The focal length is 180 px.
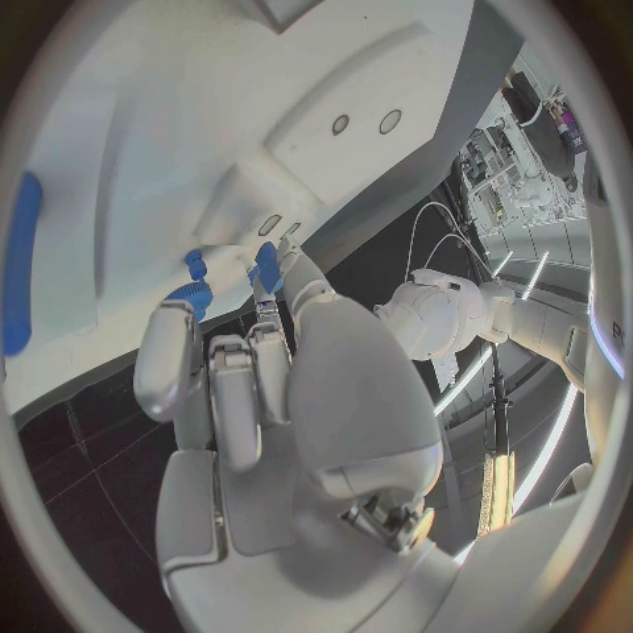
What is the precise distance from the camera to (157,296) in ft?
0.40

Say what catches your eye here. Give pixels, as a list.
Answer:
- board (199, 107)

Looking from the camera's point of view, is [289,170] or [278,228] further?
[278,228]

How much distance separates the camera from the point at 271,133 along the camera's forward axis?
0.247ft

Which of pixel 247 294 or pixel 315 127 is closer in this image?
pixel 315 127

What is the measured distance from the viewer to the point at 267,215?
5.12 inches

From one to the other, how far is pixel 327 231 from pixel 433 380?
3.749 ft

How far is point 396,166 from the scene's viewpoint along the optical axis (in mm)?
187

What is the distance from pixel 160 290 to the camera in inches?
4.69

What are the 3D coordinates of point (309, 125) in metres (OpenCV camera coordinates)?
(-0.001, -0.083, 0.075)

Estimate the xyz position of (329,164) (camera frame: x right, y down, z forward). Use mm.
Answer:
(14, -91, 113)

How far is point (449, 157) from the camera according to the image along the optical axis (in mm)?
258

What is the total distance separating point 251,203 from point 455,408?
11.898 ft

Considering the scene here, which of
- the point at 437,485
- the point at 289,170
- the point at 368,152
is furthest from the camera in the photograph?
the point at 437,485

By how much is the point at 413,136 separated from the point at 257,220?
6.82 inches

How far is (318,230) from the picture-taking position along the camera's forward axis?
0.24 metres

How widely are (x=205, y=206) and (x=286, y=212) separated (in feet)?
0.24

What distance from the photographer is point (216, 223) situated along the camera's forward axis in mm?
101
